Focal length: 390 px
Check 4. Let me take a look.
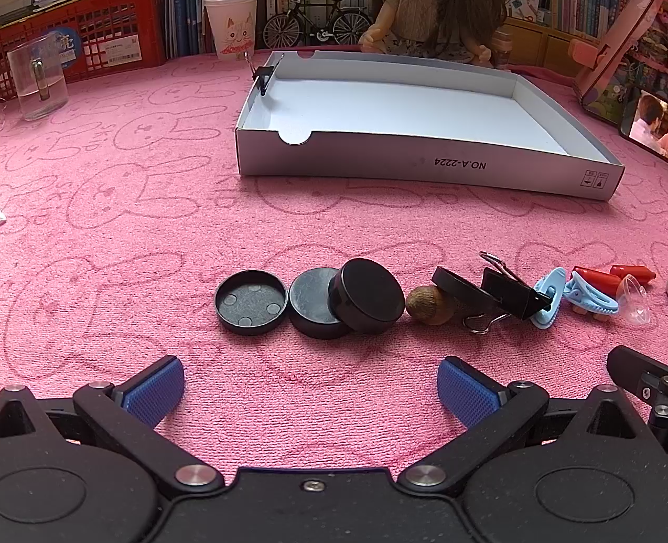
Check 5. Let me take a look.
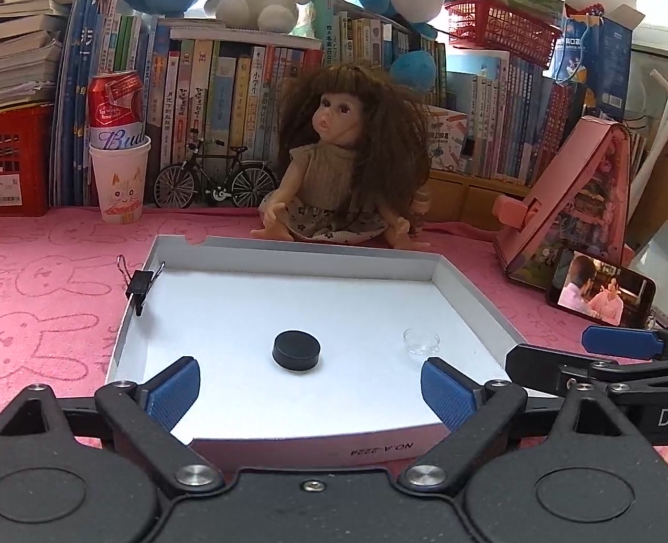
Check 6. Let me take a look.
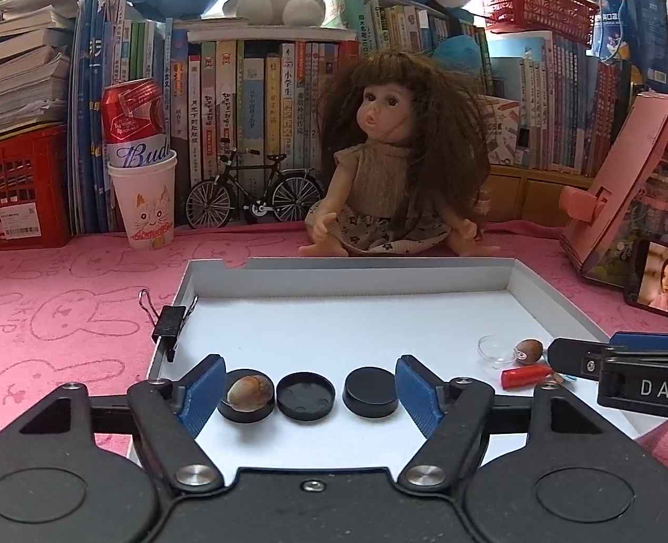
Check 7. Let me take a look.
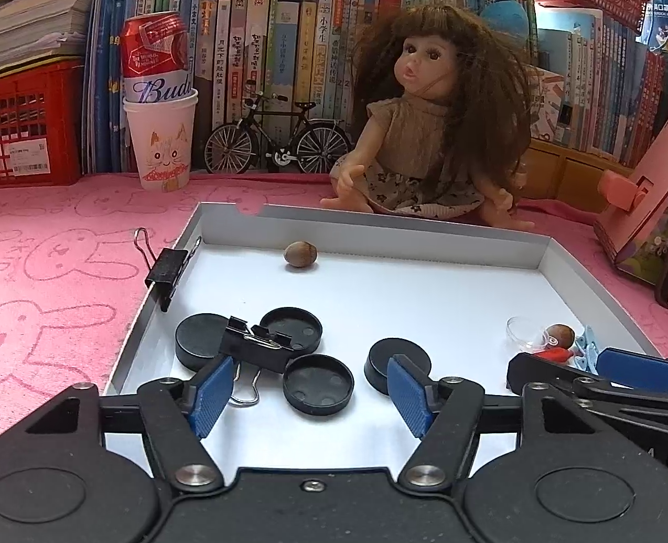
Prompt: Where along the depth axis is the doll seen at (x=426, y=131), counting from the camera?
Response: roughly 36.3 cm

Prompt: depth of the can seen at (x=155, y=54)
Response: roughly 29.0 cm

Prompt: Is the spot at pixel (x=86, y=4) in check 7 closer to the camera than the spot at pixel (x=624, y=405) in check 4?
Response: nope

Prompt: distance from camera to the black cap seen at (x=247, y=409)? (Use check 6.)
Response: roughly 18.7 cm

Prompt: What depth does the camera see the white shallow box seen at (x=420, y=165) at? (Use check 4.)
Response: roughly 24.9 cm

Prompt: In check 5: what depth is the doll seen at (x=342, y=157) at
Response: roughly 45.7 cm

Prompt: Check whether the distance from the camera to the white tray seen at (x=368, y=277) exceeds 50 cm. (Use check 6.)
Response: nope

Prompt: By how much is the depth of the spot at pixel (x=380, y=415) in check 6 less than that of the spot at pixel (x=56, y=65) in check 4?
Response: 15.0 cm

